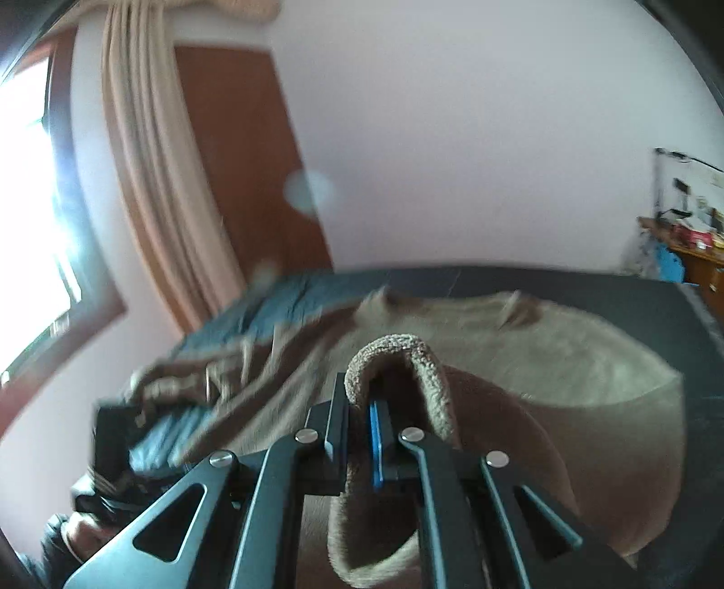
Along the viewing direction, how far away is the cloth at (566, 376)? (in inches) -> Its depth is about 9.9 in.
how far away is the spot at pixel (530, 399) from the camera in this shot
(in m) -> Somewhere near 0.238 m.
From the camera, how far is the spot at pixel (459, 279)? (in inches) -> The spot at pixel (459, 279) sits about 20.2 in away.
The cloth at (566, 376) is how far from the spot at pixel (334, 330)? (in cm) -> Roughly 34.2 cm.
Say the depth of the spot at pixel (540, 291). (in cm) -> Somewhere near 40.9 cm.
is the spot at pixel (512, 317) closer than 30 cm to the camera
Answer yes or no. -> no
